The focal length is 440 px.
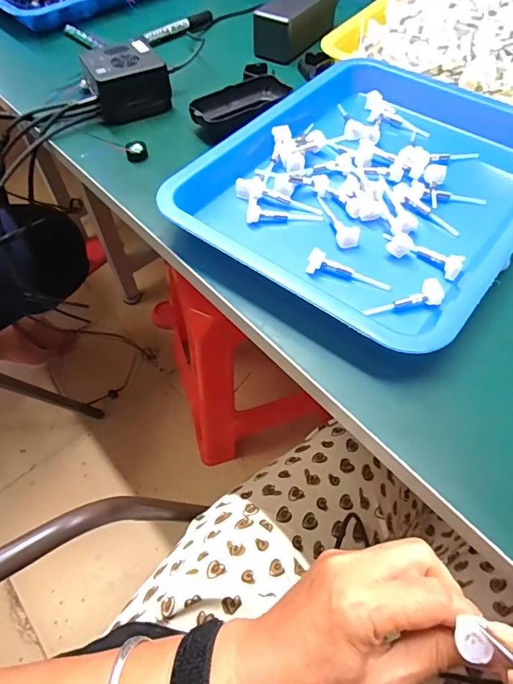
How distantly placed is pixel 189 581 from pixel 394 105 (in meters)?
0.526

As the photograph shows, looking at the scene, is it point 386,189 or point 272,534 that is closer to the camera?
point 386,189

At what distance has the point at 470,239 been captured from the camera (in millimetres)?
377

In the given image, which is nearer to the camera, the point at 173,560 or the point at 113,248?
the point at 173,560

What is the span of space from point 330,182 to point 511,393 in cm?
23.3

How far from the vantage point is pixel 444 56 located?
0.493 m

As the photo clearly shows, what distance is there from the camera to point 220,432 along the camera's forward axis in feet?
3.102

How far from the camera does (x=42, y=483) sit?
103.5 centimetres

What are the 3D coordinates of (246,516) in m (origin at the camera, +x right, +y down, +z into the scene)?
(-0.011, 0.185, 0.471)

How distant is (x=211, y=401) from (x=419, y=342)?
1.956ft

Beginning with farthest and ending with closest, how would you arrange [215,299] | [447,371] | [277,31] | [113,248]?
1. [113,248]
2. [277,31]
3. [215,299]
4. [447,371]

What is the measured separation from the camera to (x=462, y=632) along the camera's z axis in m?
0.213

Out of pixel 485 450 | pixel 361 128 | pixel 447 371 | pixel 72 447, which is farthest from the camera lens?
pixel 72 447

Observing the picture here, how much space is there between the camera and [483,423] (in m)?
0.293

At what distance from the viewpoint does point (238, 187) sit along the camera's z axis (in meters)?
0.403

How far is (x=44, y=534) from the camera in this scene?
1.252 ft

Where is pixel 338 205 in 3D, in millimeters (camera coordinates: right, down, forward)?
(73, -122, 399)

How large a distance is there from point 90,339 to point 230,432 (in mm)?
479

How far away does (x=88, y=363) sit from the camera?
1.128 m

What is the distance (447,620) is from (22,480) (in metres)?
1.078

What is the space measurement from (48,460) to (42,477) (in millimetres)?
47

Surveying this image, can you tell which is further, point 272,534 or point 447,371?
point 272,534

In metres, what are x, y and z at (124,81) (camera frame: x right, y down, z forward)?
(-0.138, -0.273, 0.465)
